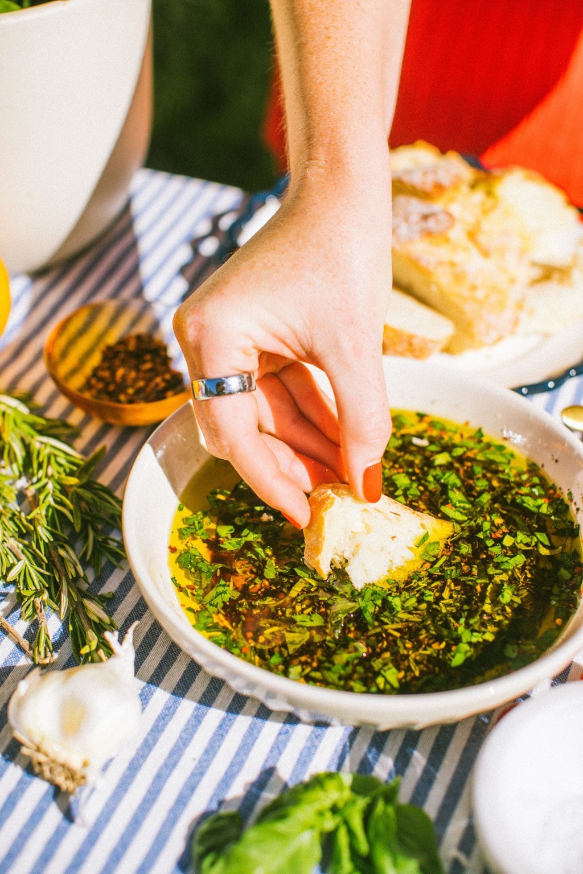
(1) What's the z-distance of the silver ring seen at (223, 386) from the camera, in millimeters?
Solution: approximately 332 millimeters
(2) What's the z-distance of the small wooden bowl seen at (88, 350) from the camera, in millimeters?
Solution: approximately 429 millimeters
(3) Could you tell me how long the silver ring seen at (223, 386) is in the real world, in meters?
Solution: approximately 0.021 meters
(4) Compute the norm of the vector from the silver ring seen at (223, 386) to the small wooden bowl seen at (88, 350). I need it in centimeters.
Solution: approximately 11.7 centimeters
